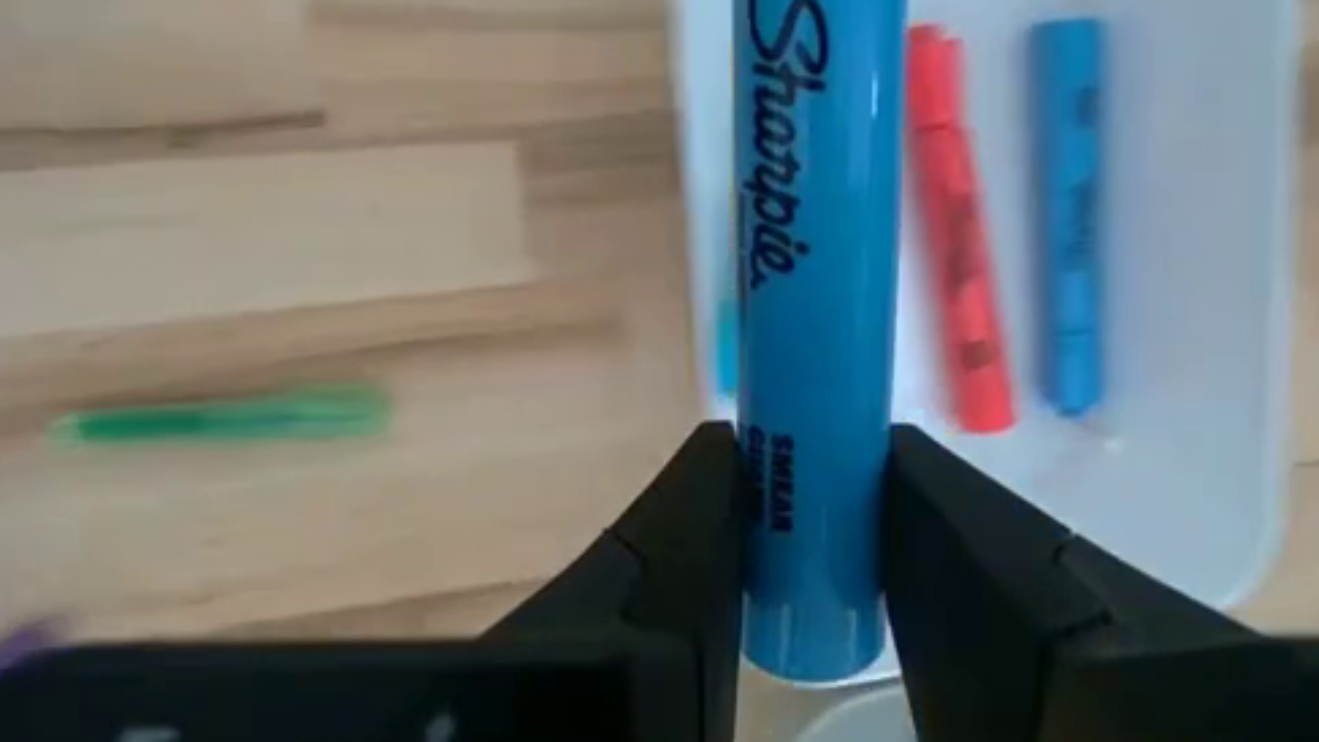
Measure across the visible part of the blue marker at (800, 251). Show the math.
True size ≈ 1.5 cm
Opposite edges: (740, 251), (895, 251)
Size in pixels = 895 - 740 = 155 px
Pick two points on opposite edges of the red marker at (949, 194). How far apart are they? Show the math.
True size ≈ 12.1 cm
Opposite edges: (924, 25), (986, 432)
Size in pixels = √((986 - 924)² + (432 - 25)²) = 412 px
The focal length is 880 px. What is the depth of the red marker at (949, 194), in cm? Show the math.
Distance = focal length × true size / size in pixels = 880 × 12.1 / 412 = 25.8 cm
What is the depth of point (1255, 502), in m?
0.219
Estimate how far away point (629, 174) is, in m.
0.256
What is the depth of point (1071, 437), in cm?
28.4
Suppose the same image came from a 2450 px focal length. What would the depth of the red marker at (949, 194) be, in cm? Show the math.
Distance = focal length × true size / size in pixels = 2450 × 12.1 / 412 = 72.0 cm
